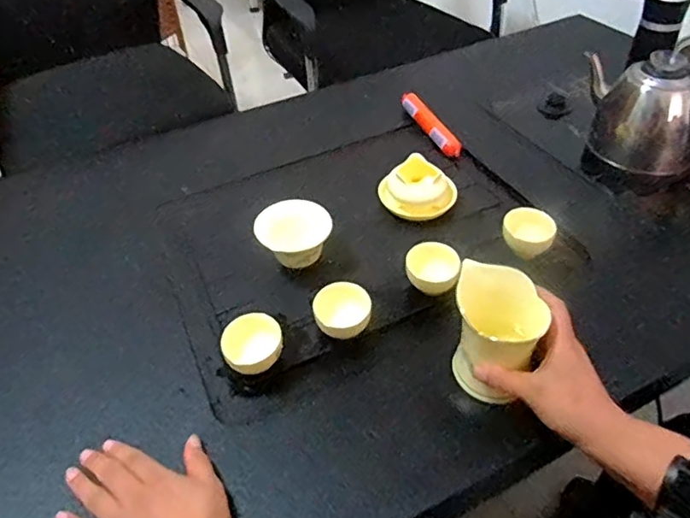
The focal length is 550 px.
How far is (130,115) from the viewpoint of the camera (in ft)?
3.867

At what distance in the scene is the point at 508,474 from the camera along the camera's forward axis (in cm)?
51.0

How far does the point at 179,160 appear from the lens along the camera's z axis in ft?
2.918

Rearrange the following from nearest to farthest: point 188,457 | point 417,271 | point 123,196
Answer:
point 188,457
point 417,271
point 123,196

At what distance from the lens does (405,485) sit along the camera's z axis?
51.4cm

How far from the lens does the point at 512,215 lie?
66.7 cm

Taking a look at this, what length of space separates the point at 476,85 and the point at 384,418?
25.28 inches

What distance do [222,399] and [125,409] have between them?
3.76 inches

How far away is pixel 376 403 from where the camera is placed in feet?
1.860

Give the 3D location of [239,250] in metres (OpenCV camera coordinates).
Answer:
(-0.139, -0.016, 0.726)

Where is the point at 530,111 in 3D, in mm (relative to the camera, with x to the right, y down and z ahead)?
(310, -250, 911)

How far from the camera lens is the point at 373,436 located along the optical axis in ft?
1.793

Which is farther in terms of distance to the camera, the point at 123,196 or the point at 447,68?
the point at 447,68

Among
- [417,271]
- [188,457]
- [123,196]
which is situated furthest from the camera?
[123,196]

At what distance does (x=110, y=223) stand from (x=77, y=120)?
0.531m

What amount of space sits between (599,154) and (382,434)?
508 mm

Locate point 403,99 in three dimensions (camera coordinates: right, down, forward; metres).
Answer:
(0.099, -0.274, 0.918)

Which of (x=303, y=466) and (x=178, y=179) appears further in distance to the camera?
(x=178, y=179)

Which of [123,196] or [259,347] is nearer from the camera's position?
[259,347]

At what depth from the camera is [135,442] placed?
54.2 cm

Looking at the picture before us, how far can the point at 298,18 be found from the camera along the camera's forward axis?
1.119m

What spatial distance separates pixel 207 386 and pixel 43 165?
64.0cm

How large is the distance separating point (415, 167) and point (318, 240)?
0.598 feet
